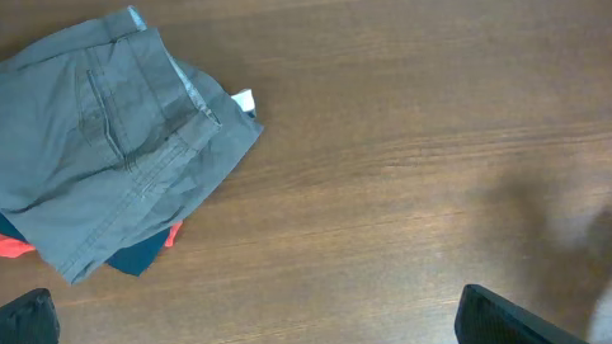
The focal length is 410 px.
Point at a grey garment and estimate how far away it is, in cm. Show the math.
Position in the image: (102, 135)
Edge pixels: (40, 41), (170, 224)
Size in the image = sqrt((170 - 40)**2 + (224 - 41)**2) = 224 px
Real size ~ 26.4 cm
Distance = focal length * real size / size in the image = 410 * 26.4 / 224 = 48.3 cm
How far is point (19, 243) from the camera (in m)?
0.469
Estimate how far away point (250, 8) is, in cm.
61.6
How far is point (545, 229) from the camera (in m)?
0.517
